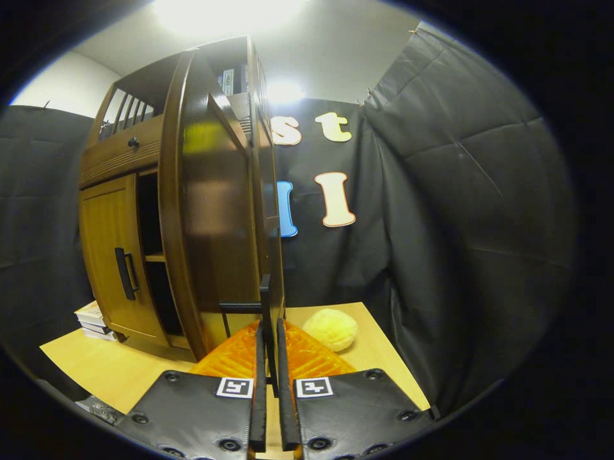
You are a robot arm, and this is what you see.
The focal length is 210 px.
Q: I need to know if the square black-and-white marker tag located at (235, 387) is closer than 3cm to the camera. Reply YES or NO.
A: NO
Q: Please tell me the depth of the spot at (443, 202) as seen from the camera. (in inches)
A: Around 24.0in.
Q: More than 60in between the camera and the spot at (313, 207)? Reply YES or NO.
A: NO
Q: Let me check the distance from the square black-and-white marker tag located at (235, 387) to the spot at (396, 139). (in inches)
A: They're about 42.1in apart.
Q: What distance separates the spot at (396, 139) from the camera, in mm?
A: Roughly 835mm from the viewpoint.
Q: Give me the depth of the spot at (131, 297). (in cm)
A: Around 32.6cm.
